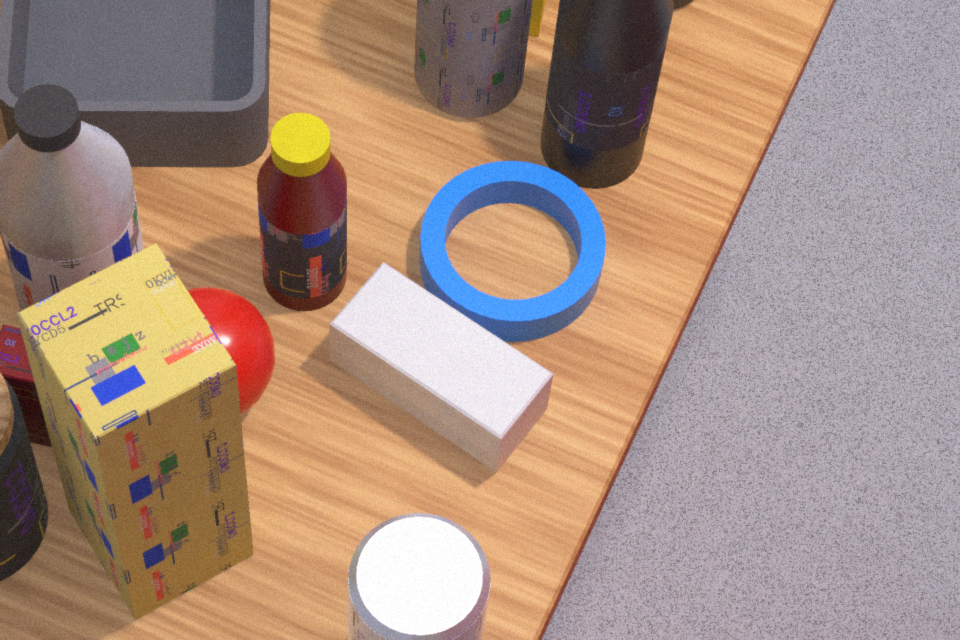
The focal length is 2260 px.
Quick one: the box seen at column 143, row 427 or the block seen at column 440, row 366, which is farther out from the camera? block
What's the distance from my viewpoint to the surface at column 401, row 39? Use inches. 52.6
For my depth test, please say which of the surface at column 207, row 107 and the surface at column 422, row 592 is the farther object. surface at column 207, row 107
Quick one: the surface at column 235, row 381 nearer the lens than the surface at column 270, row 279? yep
